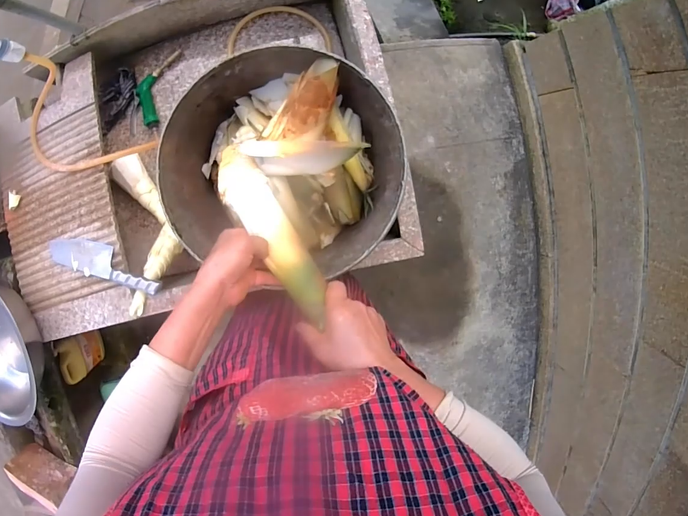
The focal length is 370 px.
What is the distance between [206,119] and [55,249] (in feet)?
1.32

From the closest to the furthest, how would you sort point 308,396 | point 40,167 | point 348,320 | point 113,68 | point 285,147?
point 308,396, point 348,320, point 285,147, point 40,167, point 113,68

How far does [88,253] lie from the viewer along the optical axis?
566mm

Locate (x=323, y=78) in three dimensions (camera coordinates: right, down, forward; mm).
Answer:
(-20, -210, 399)

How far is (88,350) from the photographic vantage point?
912 millimetres

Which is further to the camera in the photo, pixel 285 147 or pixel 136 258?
pixel 136 258

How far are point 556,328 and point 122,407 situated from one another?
4.726 feet

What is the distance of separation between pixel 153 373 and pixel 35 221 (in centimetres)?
53.6

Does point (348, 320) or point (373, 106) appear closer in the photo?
point (348, 320)

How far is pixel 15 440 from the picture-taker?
1.908 ft

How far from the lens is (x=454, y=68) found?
1154 millimetres

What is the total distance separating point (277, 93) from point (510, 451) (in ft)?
1.83

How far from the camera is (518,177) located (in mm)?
1243

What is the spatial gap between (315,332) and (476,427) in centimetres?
20.0

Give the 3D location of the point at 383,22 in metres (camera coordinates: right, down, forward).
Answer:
(0.172, -0.913, 1.229)

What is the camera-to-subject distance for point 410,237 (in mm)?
646

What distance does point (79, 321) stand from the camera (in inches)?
22.65

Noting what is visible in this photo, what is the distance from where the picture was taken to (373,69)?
22.87 inches

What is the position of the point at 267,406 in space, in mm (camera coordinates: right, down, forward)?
(-65, 128, 301)

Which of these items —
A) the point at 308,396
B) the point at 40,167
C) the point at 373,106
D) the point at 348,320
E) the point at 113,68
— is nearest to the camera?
the point at 308,396

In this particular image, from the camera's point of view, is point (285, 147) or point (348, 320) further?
point (285, 147)

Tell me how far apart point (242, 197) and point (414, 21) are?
4.051ft

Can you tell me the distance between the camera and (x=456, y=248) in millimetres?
1289
